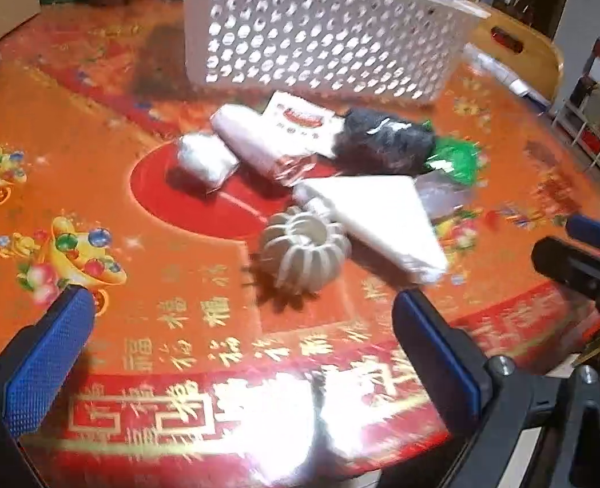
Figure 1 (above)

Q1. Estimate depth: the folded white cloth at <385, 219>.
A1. About 196 millimetres

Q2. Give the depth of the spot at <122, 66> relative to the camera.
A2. About 297 millimetres

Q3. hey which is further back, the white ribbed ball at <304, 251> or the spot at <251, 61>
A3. The spot at <251, 61>

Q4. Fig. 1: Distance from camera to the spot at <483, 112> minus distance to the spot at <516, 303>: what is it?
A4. About 183 millimetres

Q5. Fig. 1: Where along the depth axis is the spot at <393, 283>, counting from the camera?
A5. About 201 millimetres

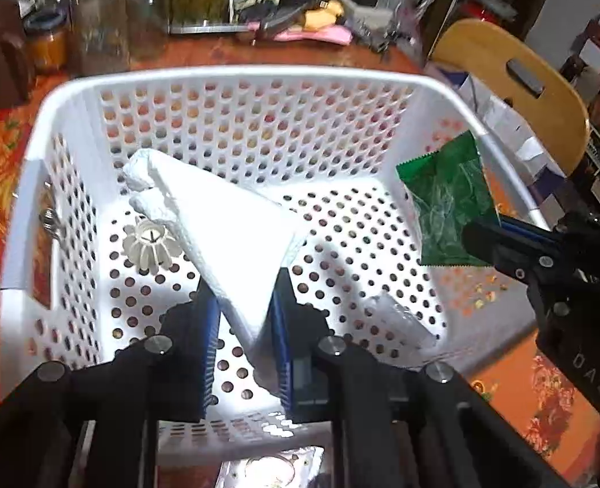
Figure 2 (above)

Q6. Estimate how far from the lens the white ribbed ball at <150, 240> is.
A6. About 231 millimetres

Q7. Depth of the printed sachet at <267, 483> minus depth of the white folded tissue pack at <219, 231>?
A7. About 87 millimetres

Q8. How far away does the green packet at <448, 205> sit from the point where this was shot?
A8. About 177 millimetres

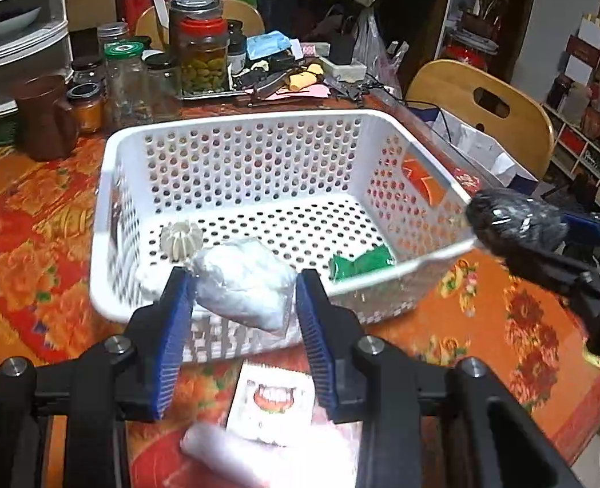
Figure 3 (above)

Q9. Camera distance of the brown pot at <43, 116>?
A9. About 371 millimetres

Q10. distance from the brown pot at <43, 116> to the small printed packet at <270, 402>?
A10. About 460 millimetres

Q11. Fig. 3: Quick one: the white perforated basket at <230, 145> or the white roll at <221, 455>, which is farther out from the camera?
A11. The white perforated basket

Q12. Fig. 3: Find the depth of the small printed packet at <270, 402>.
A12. About 271 millimetres

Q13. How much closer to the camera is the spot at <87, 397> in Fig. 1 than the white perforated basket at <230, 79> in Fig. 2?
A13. 86 millimetres

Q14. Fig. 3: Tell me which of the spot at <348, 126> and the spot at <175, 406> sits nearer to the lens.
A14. The spot at <175, 406>

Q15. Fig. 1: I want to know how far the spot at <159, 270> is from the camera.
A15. About 173 millimetres

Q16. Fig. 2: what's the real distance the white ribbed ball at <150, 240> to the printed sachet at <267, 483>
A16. About 188 millimetres

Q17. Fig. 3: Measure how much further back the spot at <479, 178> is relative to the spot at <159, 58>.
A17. About 84 millimetres

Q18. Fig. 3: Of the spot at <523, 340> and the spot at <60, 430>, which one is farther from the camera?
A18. The spot at <523, 340>

